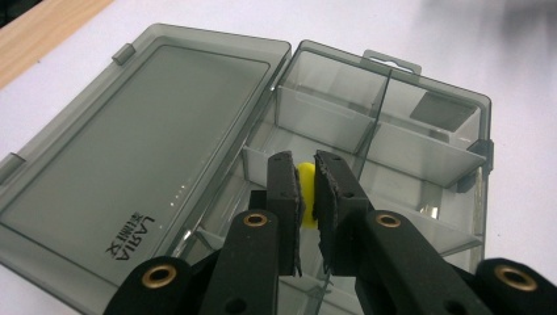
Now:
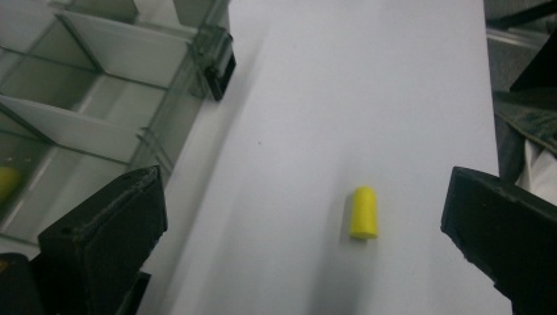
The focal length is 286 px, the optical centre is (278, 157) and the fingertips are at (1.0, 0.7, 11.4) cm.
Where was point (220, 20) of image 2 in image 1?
[486, 134]
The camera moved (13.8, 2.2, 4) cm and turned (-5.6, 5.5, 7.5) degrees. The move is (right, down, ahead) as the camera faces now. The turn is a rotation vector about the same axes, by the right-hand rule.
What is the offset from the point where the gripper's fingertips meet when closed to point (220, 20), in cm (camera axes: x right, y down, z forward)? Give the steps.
In image 1: (486, 134)
Lens distortion: small
Corrected for the turn = (486, 134) rotated by (5.6, -5.5, -7.5) degrees = (443, 84)
Parallax in x = 443 - 220 = 223 px
Pixels from centre = 443 - 278 = 165 px
Depth = (focal length · move right - pixels from centre · move ahead) / parallax = (286 · 13.8 - 165 · 4) / 223 = (3946.8 - 660) / 223 = 3286.8 / 223 = 14.7 cm
Right of the camera = (x - centre x) · depth / focal length = (220 - 278) · 14.7 / 286 = -3.0 cm
Down from the camera = (y - centre y) · depth / focal length = (20 - 157) · 14.7 / 286 = -7.0 cm
From the fingertips = (right, down, depth) - fingertips = (-3.0, -7.0, 14.7) - (1.0, 0.7, 11.4) = (-4.0, -7.7, 3.3) cm
Between the fingers? no
